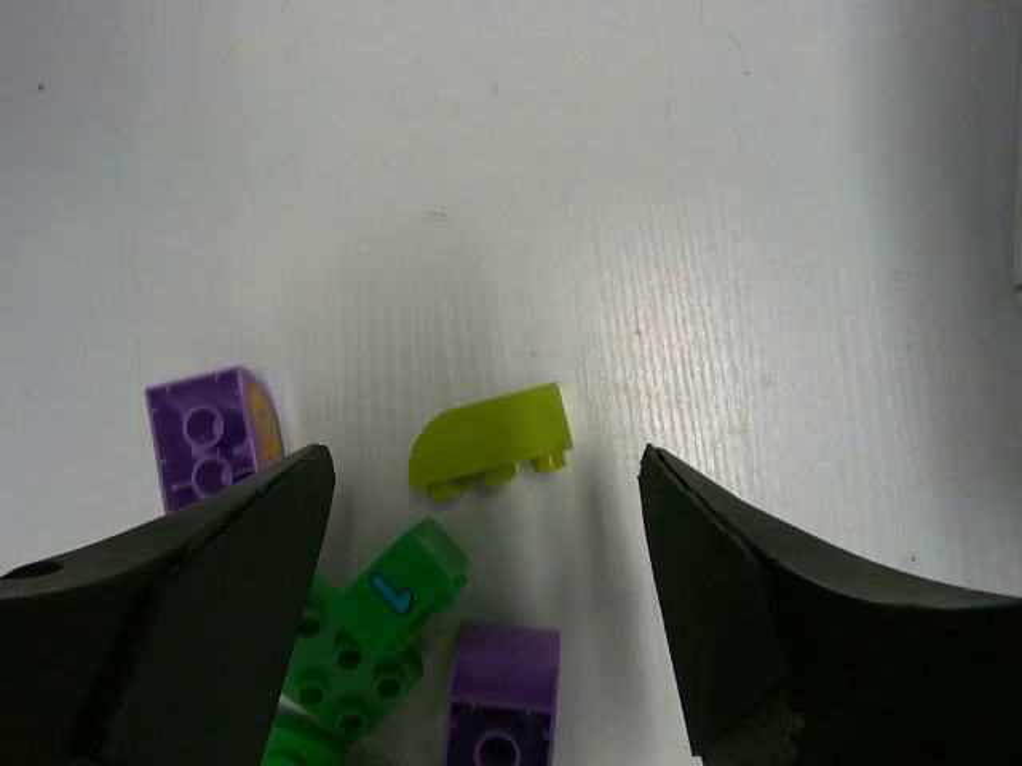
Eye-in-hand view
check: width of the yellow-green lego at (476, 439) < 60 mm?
Yep.
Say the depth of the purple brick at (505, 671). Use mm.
180 mm.
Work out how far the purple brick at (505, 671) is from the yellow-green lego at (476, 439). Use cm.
6.8 cm.
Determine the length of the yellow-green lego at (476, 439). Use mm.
46 mm.
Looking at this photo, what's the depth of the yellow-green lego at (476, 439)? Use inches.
6.9 in.
